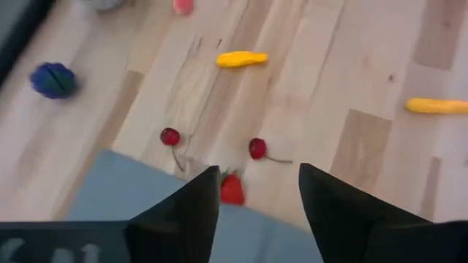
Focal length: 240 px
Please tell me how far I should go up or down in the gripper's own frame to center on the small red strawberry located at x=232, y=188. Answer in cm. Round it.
9cm down

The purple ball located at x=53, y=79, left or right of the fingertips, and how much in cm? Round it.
25cm to the left

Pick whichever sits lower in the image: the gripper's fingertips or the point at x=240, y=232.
the point at x=240, y=232

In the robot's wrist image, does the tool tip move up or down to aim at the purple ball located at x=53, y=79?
up

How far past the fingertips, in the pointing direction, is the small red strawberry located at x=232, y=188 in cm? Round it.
around 12cm

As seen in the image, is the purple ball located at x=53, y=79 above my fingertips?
yes

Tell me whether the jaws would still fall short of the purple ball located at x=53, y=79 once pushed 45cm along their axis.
no

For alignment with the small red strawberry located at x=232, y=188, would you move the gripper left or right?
left

